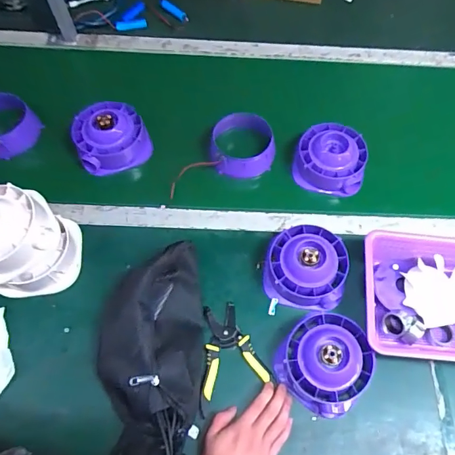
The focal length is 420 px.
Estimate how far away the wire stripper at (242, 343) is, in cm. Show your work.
Opposite edges: (207, 306), (207, 403)
True size ≈ 15.0 cm
Size in pixels = 403 - 306 = 97 px
Depth = focal length × true size / size in pixels = 420 × 15.0 / 97 = 64.9 cm
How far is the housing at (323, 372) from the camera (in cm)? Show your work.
Opposite edges: (357, 324), (296, 399)
True size ≈ 14.2 cm
Size in pixels = √((357 - 296)² + (399 - 324)²) = 97 px
Depth = focal length × true size / size in pixels = 420 × 14.2 / 97 = 61.5 cm
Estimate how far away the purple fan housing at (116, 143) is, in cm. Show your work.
Opposite edges: (96, 103), (123, 171)
True size ≈ 14.2 cm
Size in pixels = √((123 - 96)² + (171 - 103)²) = 73 px
Depth = focal length × true size / size in pixels = 420 × 14.2 / 73 = 81.7 cm
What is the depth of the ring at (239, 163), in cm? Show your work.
Opposite edges: (242, 112), (242, 179)
True size ≈ 13.3 cm
Size in pixels = 179 - 112 = 67 px
Depth = focal length × true size / size in pixels = 420 × 13.3 / 67 = 83.4 cm
